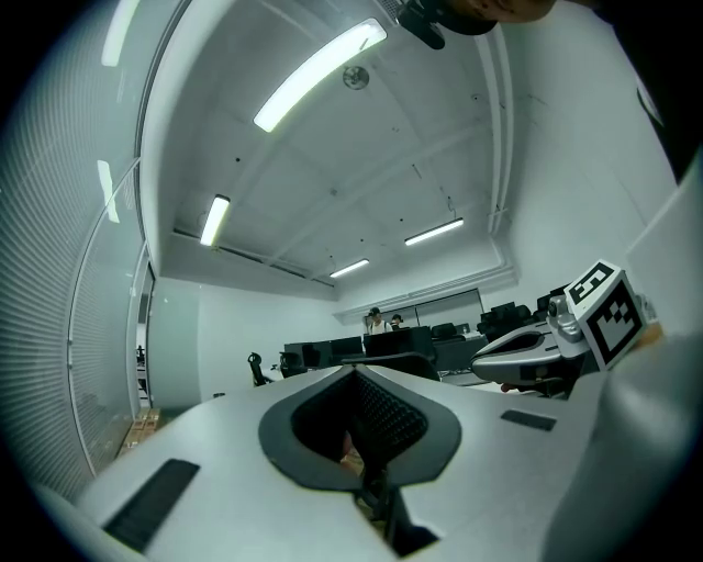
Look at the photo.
> depth of point (x=267, y=318)
Give it in centimeters. Round it. Don't use digits.
three hundred ninety-four centimetres
> For this image, is point (x=428, y=370) less than 100 centimetres away from the camera? Answer yes or no.
yes
> dist point (x=267, y=318) to point (x=428, y=370), in centimeters? Round it. Don't use digits.
four hundred twenty-seven centimetres
> Of the two, point (x=345, y=215) and point (x=466, y=322), which one is farther back?
point (x=466, y=322)
> At what distance from the camera does point (x=298, y=132) appear, in centimeters? Round it. Don't use digits.
one hundred sixty-six centimetres
> What's the spatial distance between point (x=497, y=278) and point (x=345, y=215), in centimeters? Round it. Don't use digits.
three hundred ninety-nine centimetres
> How far away does point (x=367, y=246) sit from the point where this was shot, in centimeters? Round it. Don't use digits.
four hundred forty-three centimetres
> how far away is point (x=497, y=278) from the camera in this shot
Give it in centimeters. Round it. Don't use digits.
three hundred thirty-seven centimetres
